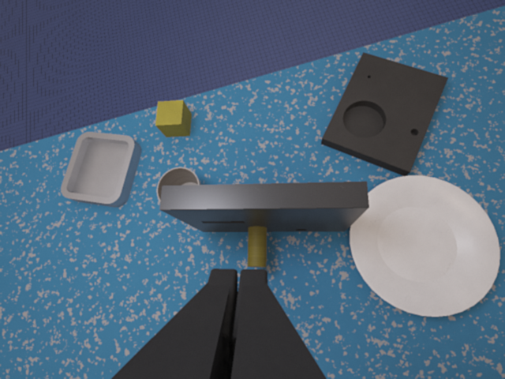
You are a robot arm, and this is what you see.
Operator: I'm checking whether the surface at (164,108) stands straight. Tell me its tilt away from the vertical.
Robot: Approx. 90°
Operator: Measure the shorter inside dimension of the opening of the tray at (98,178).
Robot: Approx. 6.8 cm
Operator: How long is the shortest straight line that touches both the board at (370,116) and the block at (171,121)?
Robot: Approx. 17.0 cm
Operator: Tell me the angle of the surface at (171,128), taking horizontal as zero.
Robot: Approx. 88°
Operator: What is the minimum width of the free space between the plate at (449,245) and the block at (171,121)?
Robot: Approx. 22.7 cm
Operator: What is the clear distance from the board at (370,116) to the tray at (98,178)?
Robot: Approx. 23.5 cm
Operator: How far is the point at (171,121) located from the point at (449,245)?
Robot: Approx. 34.3 cm
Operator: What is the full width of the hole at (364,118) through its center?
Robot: Approx. 4.9 cm
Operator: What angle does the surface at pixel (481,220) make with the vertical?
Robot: Approx. 64°
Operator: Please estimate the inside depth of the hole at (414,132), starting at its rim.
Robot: Approx. 0.9 cm
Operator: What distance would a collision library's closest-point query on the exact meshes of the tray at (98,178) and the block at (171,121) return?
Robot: Approx. 3.6 cm
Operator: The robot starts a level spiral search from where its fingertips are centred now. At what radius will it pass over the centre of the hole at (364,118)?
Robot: Approx. 21.4 cm
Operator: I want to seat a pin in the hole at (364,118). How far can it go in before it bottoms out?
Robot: Approx. 1.2 cm
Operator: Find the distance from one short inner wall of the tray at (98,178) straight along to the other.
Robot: Approx. 7.6 cm
